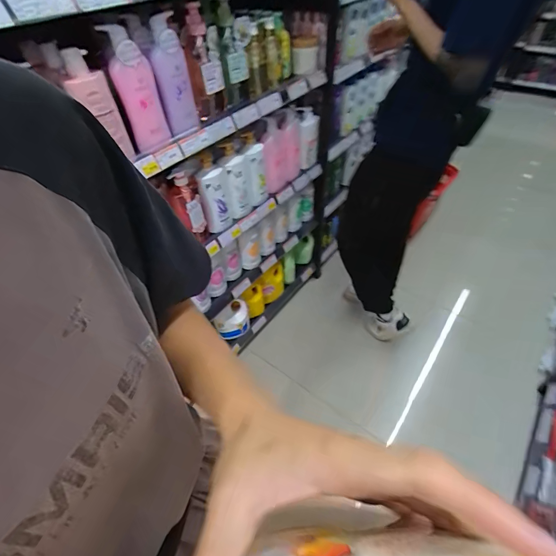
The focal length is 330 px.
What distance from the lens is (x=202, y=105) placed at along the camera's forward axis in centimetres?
85.7

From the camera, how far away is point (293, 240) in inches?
58.23

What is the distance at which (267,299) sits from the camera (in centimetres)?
163.9

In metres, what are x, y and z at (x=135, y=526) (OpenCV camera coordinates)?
(-0.109, 0.190, 0.249)

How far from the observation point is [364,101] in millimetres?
1544

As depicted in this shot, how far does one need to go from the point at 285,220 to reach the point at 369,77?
0.718 meters

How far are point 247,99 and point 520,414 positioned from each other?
1486 mm

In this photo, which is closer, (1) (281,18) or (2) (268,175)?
(1) (281,18)

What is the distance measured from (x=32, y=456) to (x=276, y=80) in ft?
3.735

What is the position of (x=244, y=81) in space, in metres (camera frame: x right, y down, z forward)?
(-0.091, -0.537, 0.886)

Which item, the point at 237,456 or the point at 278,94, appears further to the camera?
the point at 278,94

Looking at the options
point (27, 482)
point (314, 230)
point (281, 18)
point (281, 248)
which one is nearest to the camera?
point (27, 482)

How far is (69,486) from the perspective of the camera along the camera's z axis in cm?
17.8

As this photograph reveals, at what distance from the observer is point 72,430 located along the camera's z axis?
0.177 m

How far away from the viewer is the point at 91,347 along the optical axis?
18.5 cm

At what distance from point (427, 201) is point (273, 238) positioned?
0.967 m

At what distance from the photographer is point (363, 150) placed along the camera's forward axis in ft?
5.372

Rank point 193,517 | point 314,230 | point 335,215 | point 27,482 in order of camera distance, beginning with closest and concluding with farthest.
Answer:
point 27,482 < point 193,517 < point 335,215 < point 314,230

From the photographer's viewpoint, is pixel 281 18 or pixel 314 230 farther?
pixel 314 230

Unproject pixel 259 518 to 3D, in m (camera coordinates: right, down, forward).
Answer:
(-0.008, 0.107, 0.145)

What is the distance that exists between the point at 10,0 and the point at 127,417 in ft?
2.016

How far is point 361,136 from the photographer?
1579mm

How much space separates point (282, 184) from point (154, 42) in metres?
0.658
